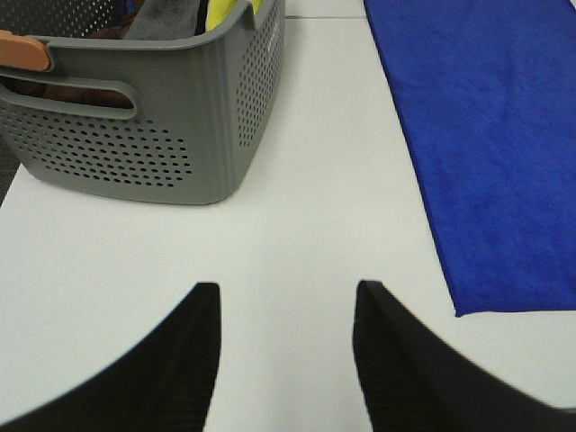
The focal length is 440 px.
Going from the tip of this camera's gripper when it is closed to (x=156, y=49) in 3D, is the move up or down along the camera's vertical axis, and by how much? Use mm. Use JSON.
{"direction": "up", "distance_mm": 131}

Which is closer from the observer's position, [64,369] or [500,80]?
[64,369]

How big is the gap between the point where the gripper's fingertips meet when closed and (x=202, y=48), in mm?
240

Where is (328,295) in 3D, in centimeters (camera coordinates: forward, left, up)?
(39.1, -3.7, -8.7)

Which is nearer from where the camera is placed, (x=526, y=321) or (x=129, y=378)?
(x=129, y=378)

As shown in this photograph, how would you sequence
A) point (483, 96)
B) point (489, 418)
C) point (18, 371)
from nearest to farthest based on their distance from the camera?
point (489, 418), point (18, 371), point (483, 96)

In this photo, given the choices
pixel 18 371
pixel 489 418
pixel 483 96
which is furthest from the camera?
pixel 483 96

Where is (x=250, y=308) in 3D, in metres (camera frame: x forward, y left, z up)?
(0.383, 0.031, -0.096)

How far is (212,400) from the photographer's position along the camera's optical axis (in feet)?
1.10

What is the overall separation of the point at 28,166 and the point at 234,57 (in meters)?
0.25

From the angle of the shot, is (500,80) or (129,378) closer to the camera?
(129,378)

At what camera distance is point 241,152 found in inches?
17.41

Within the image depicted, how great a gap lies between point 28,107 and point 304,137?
0.28 m

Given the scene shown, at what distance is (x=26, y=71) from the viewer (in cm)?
33.4

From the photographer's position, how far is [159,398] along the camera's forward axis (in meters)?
0.07

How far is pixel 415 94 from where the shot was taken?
1.848 ft

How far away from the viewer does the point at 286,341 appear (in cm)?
36.5

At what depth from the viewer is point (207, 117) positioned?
0.36m

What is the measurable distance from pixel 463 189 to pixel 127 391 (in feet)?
1.48

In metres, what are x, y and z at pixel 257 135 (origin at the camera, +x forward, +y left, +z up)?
(0.499, 0.032, 0.069)

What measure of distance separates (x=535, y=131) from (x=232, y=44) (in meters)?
0.38

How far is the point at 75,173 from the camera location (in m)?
0.43

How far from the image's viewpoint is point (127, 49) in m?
0.30

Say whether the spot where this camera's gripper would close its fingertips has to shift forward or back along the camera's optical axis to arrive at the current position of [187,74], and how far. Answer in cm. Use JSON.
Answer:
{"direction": "forward", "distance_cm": 20.0}

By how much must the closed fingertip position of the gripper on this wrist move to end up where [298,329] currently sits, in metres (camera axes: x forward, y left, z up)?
(0.250, -0.010, -0.080)

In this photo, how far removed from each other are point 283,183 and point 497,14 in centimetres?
46.2

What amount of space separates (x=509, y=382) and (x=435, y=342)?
31.9cm
